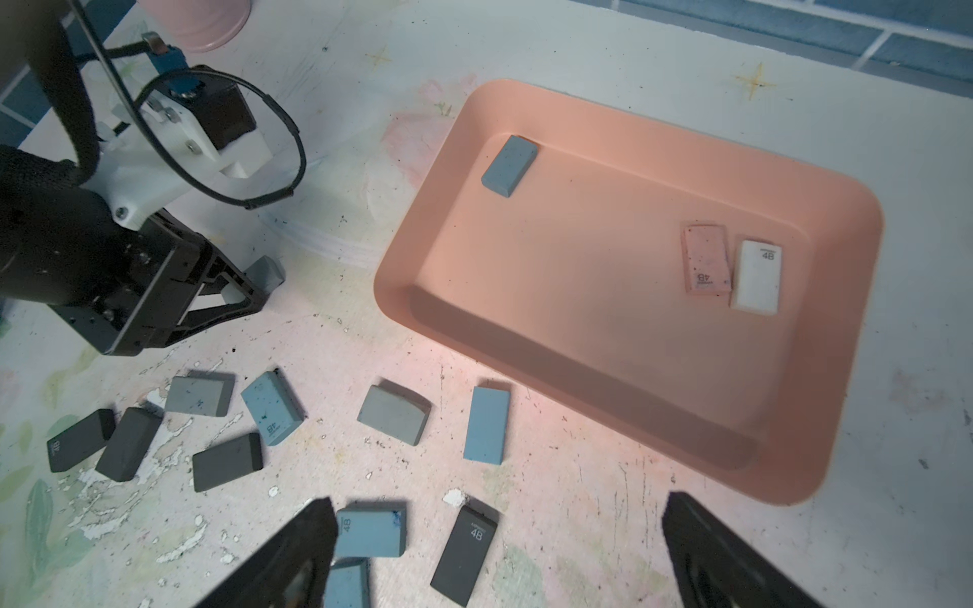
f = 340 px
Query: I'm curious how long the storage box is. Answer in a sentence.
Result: My estimate is 28.5 cm.
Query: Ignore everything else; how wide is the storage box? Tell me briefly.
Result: 19.5 cm wide.
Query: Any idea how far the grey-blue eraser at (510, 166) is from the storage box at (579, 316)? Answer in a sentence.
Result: I get 12.4 cm.
